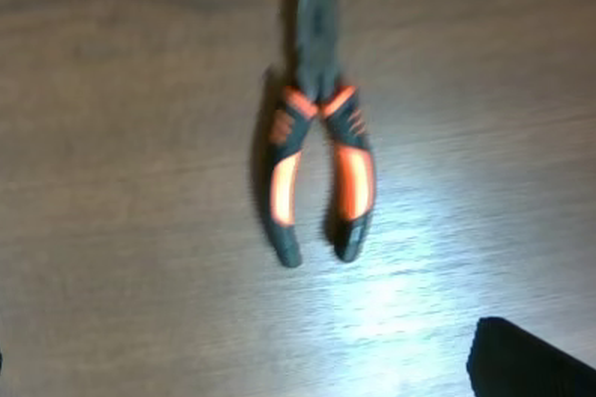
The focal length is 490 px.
The pliers at (x=319, y=93) lies roughly fifteen centimetres from the fingertips.
